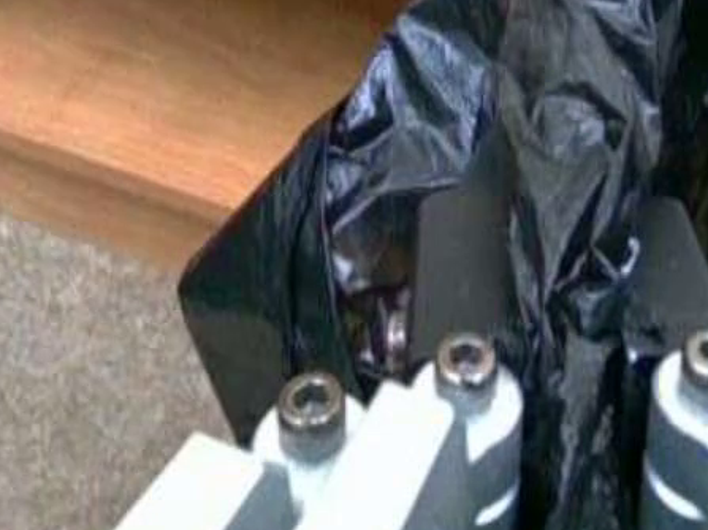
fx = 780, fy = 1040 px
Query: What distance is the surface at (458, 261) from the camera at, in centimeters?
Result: ~10.8 centimeters.
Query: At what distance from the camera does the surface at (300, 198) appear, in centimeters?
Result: ~14.0 centimeters.
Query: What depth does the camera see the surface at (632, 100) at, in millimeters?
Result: ~105 millimeters.
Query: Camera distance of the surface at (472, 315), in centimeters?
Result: ~10.1 centimeters.
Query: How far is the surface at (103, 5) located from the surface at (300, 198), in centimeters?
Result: ~47.3 centimeters.
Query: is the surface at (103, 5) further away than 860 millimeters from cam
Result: No.
